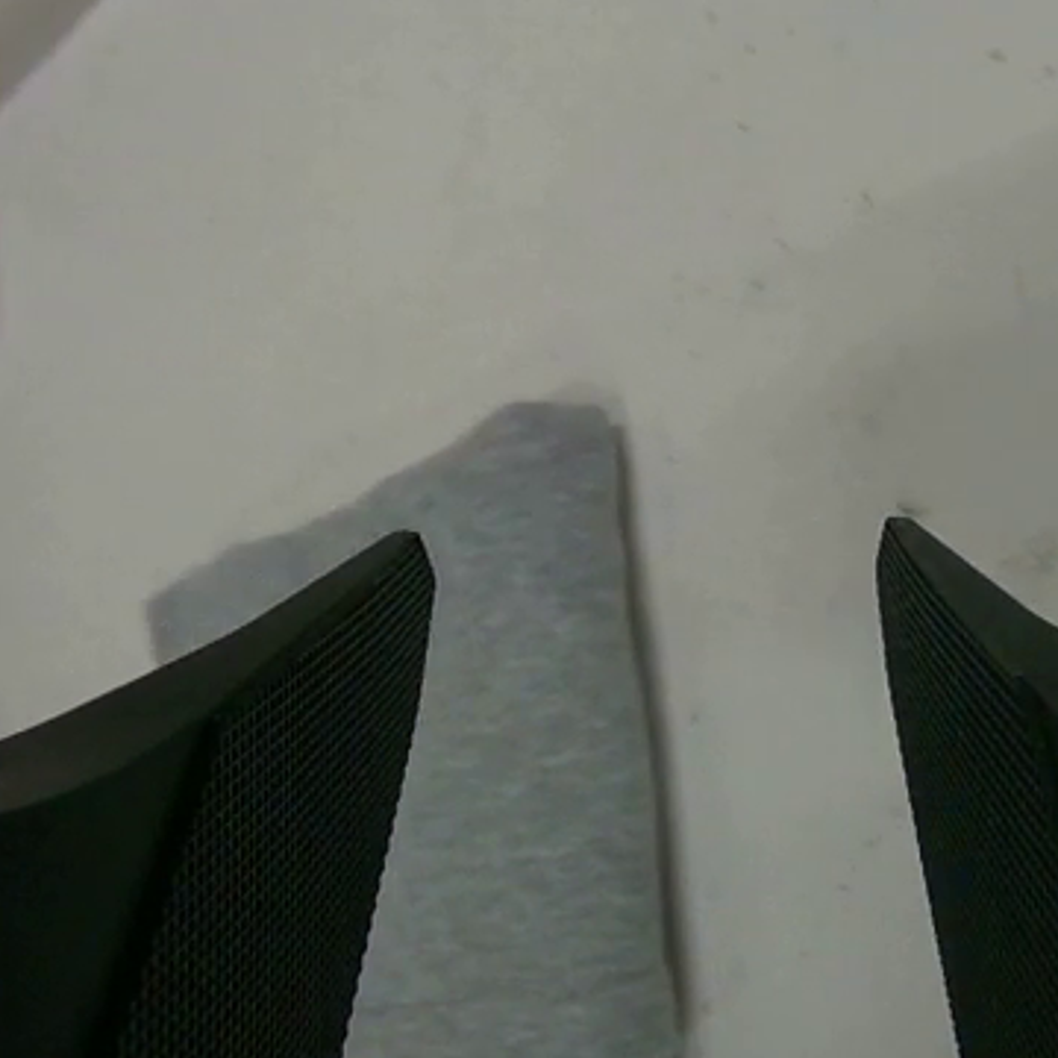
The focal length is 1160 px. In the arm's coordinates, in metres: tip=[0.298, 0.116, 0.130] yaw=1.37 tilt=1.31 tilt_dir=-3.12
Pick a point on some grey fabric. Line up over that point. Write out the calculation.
Grey fabric: pixel (518, 977)
Going straight down, the gripper lands at: (1029, 645)
Offset right in the image: about -0.145 m
Offset up in the image: about -0.067 m
Image right, in the arm's axes = (cos(yaw), sin(yaw)) = (cos(1.37), sin(1.37)) = (0.199, 0.980)
Image up, in the arm's axes = (-sin(yaw), cos(yaw)) = (-0.980, 0.199)
Move = offset right * image right + offset up * image up = -0.145 * (0.199, 0.980) + (-0.067) * (-0.980, 0.199) = (0.037, -0.155) m
New position = tip + move = (0.298, 0.116) + (0.037, -0.155) = (0.335, -0.039) m
Distance to move = sqrt(0.037^2 + (-0.155)^2) = 0.159 m
Lined up already (within 0.02 m)? 0.159 >= 0.02, so no
